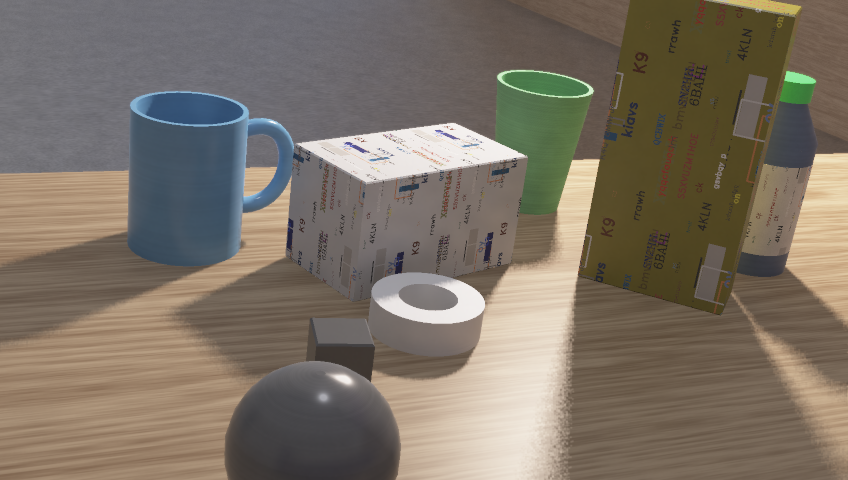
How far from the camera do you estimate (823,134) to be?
3.548 meters

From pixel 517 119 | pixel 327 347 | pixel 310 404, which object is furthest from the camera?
pixel 517 119

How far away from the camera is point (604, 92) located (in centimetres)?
370.3

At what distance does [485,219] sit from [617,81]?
0.363ft

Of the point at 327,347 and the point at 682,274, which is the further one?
the point at 682,274

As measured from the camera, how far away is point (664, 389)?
0.574 m

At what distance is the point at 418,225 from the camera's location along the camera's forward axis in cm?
63.3

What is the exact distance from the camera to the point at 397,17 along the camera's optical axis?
4403mm

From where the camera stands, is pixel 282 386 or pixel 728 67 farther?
pixel 728 67

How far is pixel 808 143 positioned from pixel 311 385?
42.0 centimetres

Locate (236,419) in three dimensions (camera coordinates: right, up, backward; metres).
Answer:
(-0.069, -0.066, -0.414)

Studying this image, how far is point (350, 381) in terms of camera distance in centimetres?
41.6

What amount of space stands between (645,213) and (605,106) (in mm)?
2938

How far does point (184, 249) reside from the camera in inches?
25.01

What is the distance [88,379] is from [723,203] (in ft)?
1.178

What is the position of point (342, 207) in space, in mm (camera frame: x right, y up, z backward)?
(-45, 18, -615)

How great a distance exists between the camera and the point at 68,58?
130.06 inches
